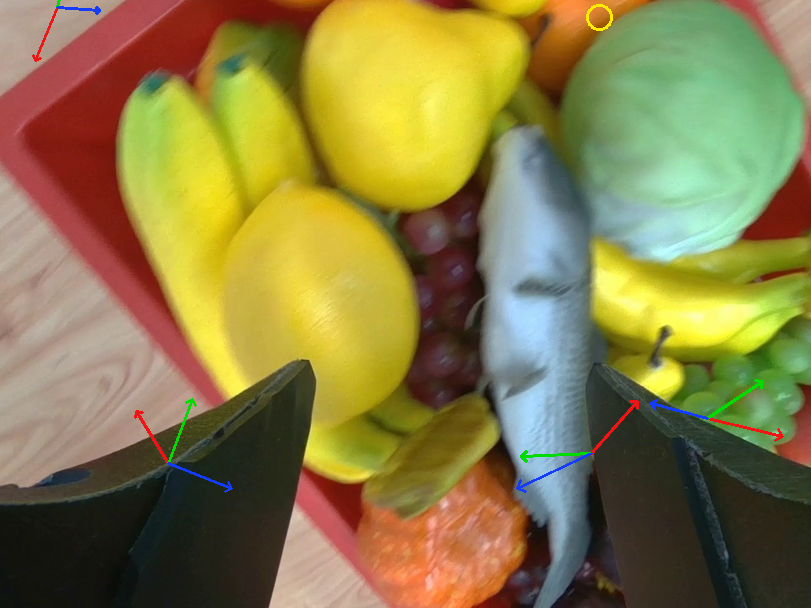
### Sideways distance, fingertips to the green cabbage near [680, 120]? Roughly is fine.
right 8 cm

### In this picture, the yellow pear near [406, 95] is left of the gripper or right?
left

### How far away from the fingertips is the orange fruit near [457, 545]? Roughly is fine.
11 cm

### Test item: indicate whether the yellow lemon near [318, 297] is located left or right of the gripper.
left

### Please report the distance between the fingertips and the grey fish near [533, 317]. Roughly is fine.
6 cm

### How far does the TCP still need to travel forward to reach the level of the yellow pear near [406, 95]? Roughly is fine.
8 cm

